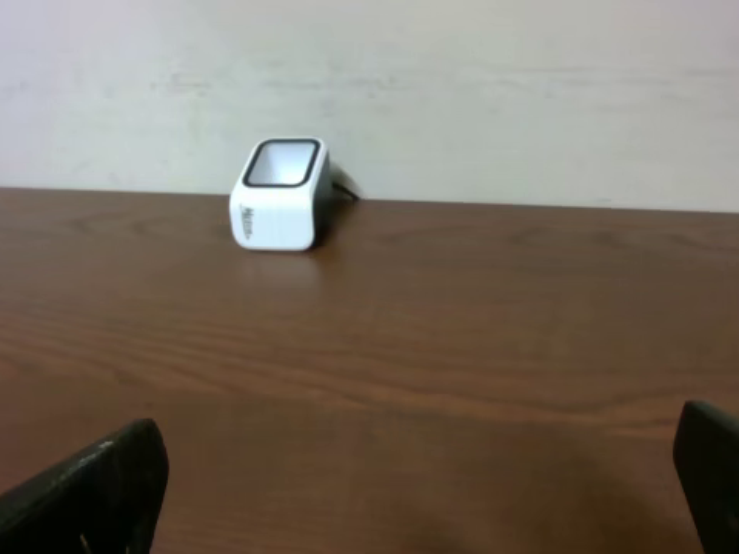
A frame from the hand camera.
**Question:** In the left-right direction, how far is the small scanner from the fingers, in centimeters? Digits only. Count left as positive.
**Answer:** 12.7

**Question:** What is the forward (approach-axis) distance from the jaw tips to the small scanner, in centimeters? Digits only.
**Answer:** 40.4

